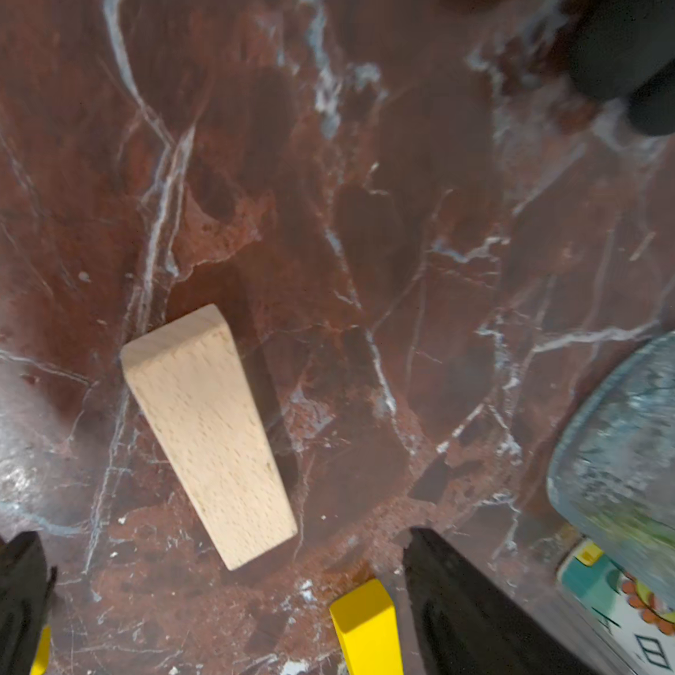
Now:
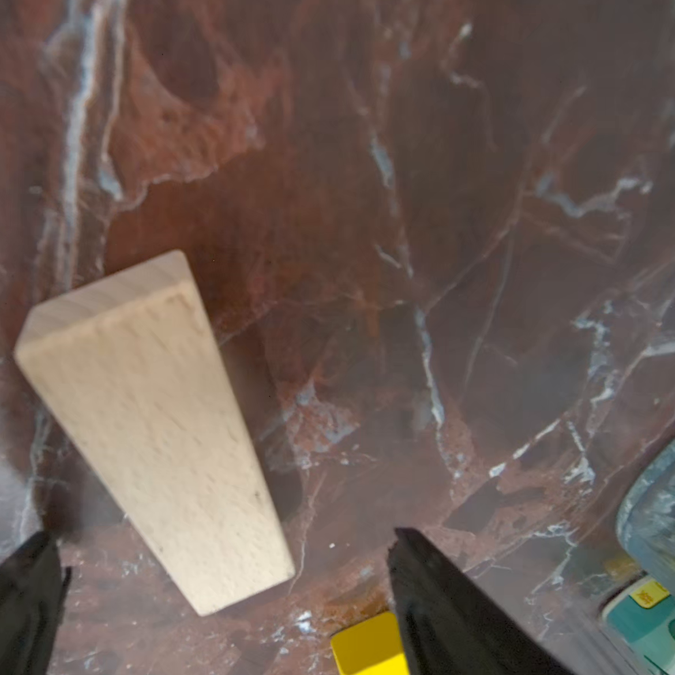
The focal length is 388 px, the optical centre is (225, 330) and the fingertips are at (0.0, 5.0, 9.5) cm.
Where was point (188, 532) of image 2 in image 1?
[222, 496]
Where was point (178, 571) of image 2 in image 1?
[215, 529]
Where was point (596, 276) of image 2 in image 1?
[485, 299]
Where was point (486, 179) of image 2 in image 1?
[400, 245]
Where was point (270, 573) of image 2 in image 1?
[279, 530]
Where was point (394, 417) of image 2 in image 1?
[360, 409]
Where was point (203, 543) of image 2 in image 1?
[232, 505]
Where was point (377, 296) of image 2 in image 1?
[338, 323]
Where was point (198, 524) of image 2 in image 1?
[229, 489]
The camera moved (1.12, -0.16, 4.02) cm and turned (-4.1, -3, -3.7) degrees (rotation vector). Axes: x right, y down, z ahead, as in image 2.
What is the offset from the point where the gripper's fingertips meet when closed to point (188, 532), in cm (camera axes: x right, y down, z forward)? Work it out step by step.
Same point in image 1: (222, 496)
Lens distortion: small
With the camera's turn undone = (222, 496) rotated by (4.1, 3, 3.7) degrees = (233, 464)
Disparity in y = 464 - 532 = -68 px
Pixels from centre = 464 - 330 = 134 px
Depth = (focal length * move down - pixels from centre * move ahead) / disparity = (388 * (-0.16) - 134 * 4.02) / (-68) = (-62.08 - 538.68) / (-68) = -600.76 / (-68) = 8.8 cm
Right of the camera: about -0.8 cm
Down from the camera: about 4.3 cm
From the fingertips = (right, down, depth) - fingertips = (-0.8, 4.3, 8.8) - (0.0, 5.0, 9.5) = (-0.8, -0.7, -0.7) cm
Between the fingers? yes
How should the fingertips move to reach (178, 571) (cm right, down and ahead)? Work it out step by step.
Same point in image 1: (215, 529)
Lens distortion: small
With the camera's turn undone = (215, 529) rotated by (4.1, 3, 3.7) degrees = (224, 495)
Disparity in y = 495 - 571 = -76 px
Pixels from centre = 495 - 330 = 165 px
Depth = (focal length * move down - pixels from centre * move ahead) / disparity = (388 * (-0.16) - 165 * 4.02) / (-76) = (-62.08 - 663.3) / (-76) = -725.38 / (-76) = 9.5 cm
Right of the camera: about -1.2 cm
Down from the camera: about 5.5 cm
From the fingertips = (right, down, depth) - fingertips = (-1.2, 5.5, 9.5) - (0.0, 5.0, 9.5) = (-1.2, 0.5, 0.0) cm
Between the fingers? yes
